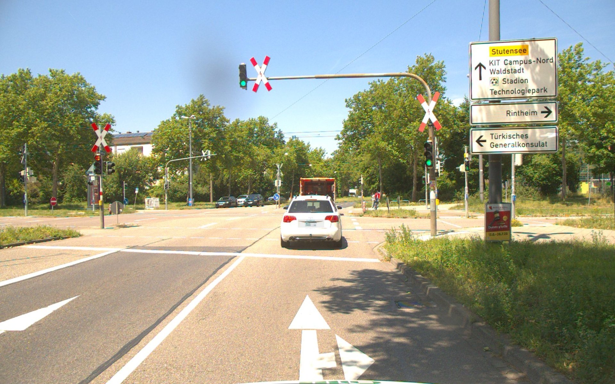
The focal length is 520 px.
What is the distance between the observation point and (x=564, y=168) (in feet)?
155

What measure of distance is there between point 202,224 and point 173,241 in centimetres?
791

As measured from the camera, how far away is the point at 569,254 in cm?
1140

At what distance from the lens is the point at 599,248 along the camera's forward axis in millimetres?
12066

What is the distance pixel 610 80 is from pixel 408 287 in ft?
141

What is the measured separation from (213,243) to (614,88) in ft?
146

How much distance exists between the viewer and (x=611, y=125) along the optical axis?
43.4 metres

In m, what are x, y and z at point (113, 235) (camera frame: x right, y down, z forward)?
(-7.51, 1.67, 19.47)

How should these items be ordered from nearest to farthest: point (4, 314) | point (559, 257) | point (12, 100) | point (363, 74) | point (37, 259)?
point (4, 314), point (559, 257), point (37, 259), point (363, 74), point (12, 100)

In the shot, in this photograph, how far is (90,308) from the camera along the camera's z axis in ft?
22.7

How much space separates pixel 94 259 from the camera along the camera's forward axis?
12.2m

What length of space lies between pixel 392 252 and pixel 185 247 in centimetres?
613

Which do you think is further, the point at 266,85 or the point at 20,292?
the point at 266,85

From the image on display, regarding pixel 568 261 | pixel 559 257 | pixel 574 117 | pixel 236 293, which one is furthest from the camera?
pixel 574 117

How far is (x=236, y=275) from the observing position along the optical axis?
377 inches

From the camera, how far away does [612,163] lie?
54053mm

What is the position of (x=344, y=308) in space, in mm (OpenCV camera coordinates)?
(429, 1540, 6980)

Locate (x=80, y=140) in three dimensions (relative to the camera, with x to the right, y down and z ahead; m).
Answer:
(-27.52, -5.46, 61.37)

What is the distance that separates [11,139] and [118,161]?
2194cm

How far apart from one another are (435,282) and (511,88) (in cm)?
610

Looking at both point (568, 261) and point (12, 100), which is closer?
point (568, 261)

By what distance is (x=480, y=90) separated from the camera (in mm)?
12413
